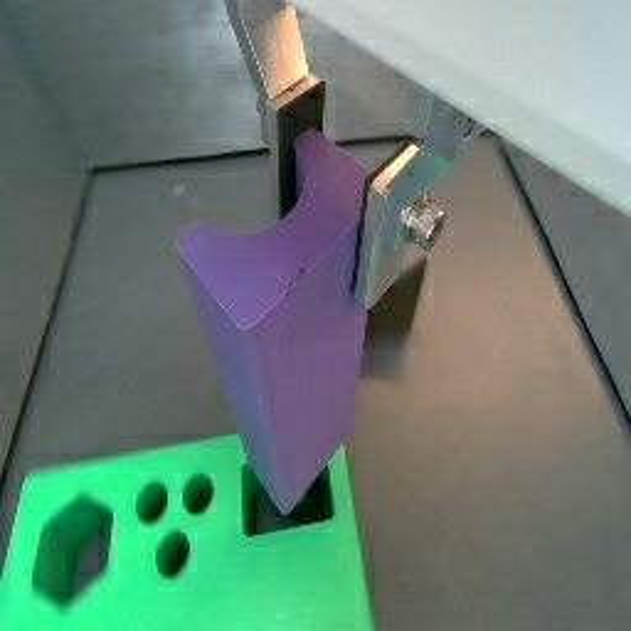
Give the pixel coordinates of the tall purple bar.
<287, 348>
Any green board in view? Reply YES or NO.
YES
